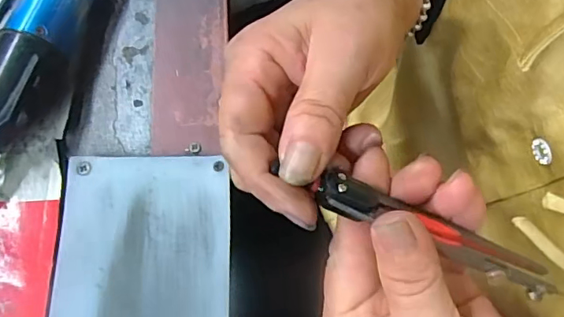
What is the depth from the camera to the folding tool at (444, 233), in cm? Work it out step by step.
Edge pixels: (317, 183), (553, 293)
Actual size across the view ≈ 10.4 cm
Apparent size = √((553 - 317)² + (293 - 183)²) = 260 px
Focal length ≈ 490 px
Depth = focal length × actual size / apparent size = 490 × 10.4 / 260 = 19.6 cm
